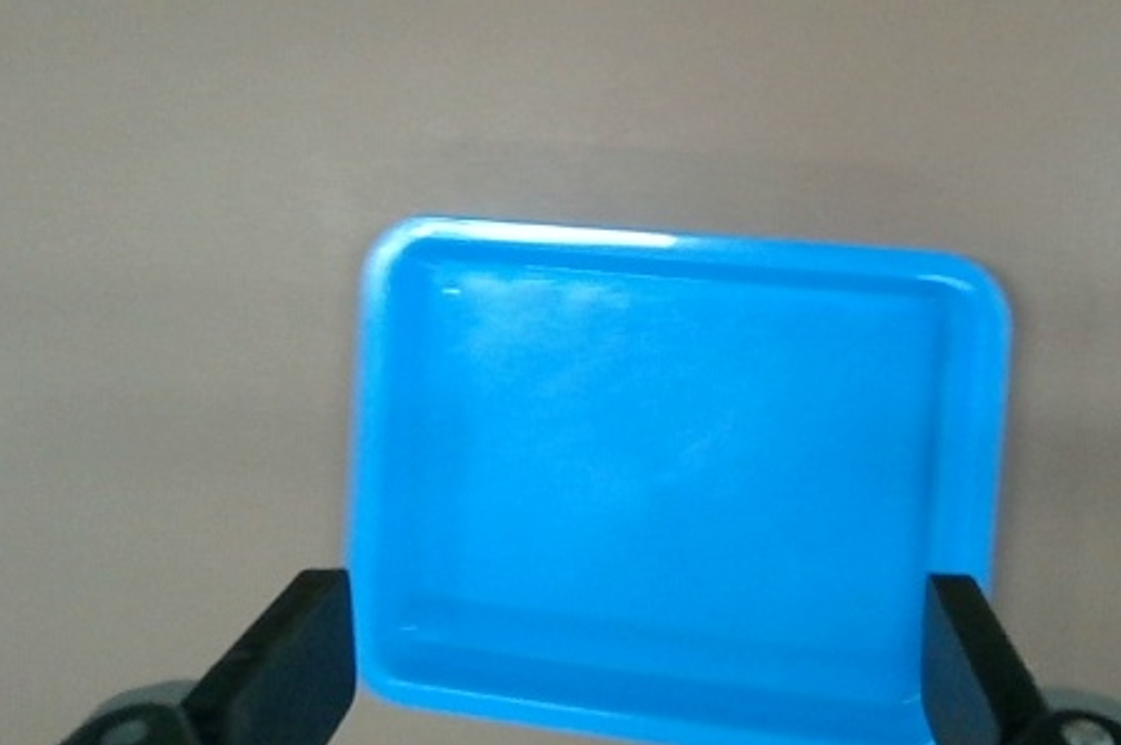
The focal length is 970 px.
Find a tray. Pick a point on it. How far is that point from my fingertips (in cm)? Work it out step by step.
Where the fingertips would meet: at (637, 627), depth ≈ 16.4 cm
Tray: at (664, 448), depth ≈ 52.4 cm
Forward = object depth - fingertip depth = 52.4 - 16.4 = 36.0 cm
Right of the fingertips ≈ -0.8 cm
Down from the fingertips ≈ 3.9 cm
Total distance = √(forward² + right² + down²) = √(36.0² + (-0.8)² + 3.9²) = 36.2 cm
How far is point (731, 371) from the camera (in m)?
0.519
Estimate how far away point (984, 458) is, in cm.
47.5
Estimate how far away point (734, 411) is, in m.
0.519
